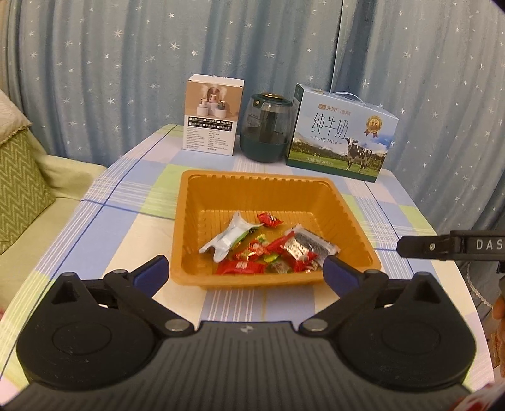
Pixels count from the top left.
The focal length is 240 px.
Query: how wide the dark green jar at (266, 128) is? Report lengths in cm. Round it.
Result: The dark green jar at (266, 128) is approximately 12 centimeters in width.
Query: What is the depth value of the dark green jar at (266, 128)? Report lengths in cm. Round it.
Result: Seen from the camera, the dark green jar at (266, 128) lies at a depth of 55 centimeters.
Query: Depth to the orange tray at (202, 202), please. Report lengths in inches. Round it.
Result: The distance between the lens and the orange tray at (202, 202) is 16 inches.
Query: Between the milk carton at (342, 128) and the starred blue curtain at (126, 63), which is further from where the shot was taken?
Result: Of the starred blue curtain at (126, 63) and the milk carton at (342, 128), the more distant from the viewpoint is the starred blue curtain.
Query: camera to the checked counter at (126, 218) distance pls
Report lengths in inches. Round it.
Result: Looking through the camera, the checked counter at (126, 218) is about 14 inches away.
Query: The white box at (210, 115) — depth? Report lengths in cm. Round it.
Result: The camera is separated from the white box at (210, 115) by 54 centimeters.
